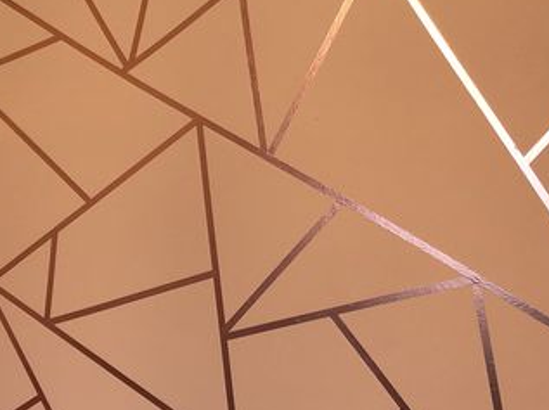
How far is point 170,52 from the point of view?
7.71 feet

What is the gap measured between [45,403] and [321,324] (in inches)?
30.7

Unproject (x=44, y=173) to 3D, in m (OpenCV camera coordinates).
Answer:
(-0.60, -0.08, 2.48)

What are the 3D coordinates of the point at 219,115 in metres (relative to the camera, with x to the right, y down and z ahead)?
(-0.13, -0.22, 2.32)

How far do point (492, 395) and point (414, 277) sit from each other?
0.96ft

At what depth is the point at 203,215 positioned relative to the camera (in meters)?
2.34

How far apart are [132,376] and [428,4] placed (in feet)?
3.74

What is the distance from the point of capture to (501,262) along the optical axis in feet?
6.99

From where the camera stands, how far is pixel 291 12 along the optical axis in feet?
7.41

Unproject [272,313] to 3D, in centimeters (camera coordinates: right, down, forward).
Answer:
(-1, 26, 229)

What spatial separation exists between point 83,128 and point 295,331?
2.44ft

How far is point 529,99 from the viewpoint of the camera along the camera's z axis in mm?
2106

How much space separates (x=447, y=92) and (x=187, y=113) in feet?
2.02

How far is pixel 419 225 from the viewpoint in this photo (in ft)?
7.16

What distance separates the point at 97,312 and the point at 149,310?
0.48 ft

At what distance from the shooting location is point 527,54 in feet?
6.89

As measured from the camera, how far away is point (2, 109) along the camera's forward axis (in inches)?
98.7

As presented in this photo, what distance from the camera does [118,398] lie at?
2.42 metres
